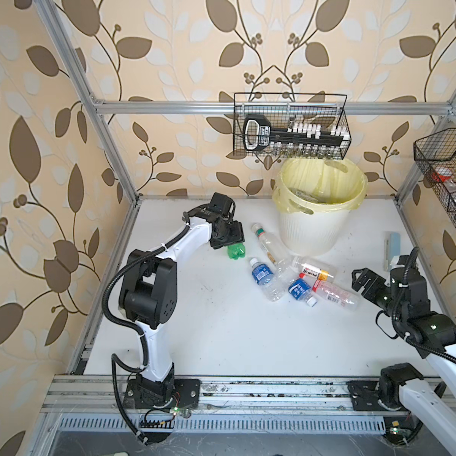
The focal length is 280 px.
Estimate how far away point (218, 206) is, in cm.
76.7
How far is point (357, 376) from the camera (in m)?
0.789
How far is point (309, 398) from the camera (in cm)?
75.7
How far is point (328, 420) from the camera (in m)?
0.717
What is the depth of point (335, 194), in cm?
103.0
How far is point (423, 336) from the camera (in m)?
0.526
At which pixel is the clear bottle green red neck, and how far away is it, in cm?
(279, 255), 103.5 cm
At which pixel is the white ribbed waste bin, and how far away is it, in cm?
(322, 233), 91.1 cm
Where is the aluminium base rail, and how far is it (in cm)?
(219, 396), 76.2 cm
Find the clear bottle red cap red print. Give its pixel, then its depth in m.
(334, 294), 0.881 m
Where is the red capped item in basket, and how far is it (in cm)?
(441, 174), 81.6 cm
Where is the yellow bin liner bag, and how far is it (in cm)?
(317, 185), 105.3 cm
